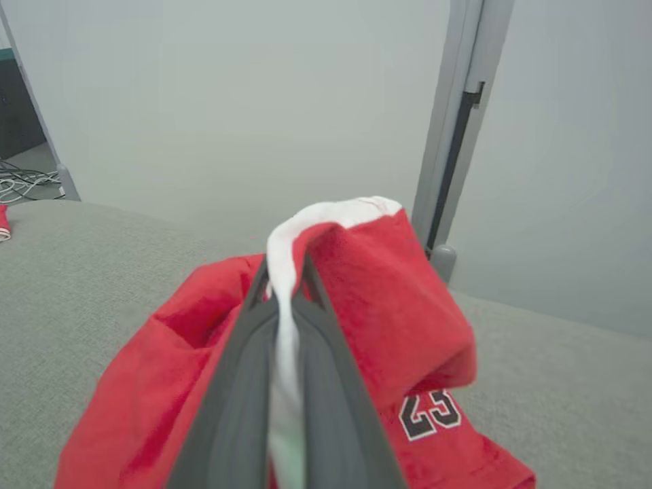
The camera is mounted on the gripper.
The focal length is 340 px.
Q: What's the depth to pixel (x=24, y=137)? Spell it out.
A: one hundred fifty-three centimetres
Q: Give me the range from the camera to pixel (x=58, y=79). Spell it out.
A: sixty-nine centimetres
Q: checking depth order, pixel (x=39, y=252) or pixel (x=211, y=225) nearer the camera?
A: pixel (x=39, y=252)
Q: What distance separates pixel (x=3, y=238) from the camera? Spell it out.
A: thirty-five centimetres
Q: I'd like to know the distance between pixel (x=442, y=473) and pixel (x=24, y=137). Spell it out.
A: two hundred twenty-one centimetres
